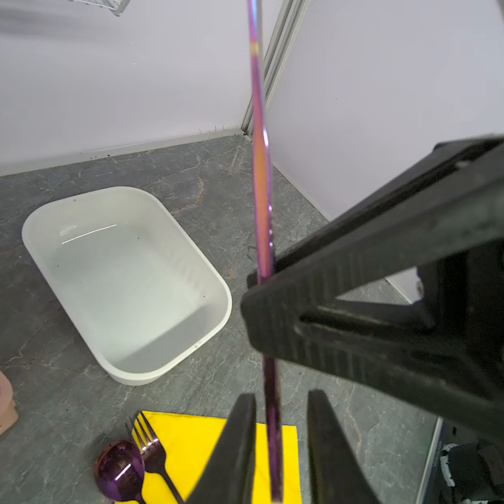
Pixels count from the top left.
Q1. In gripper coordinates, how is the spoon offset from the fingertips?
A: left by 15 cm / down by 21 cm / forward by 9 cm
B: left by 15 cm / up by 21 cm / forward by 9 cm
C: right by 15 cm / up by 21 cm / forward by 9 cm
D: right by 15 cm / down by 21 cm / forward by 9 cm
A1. A

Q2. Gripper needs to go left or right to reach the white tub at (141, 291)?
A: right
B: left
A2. B

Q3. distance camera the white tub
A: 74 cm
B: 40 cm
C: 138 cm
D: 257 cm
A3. B

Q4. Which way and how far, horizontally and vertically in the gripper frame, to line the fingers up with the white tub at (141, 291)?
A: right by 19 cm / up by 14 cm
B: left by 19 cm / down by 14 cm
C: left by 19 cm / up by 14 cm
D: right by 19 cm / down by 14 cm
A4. B

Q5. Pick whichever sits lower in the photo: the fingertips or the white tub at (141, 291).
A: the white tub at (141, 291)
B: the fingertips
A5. B

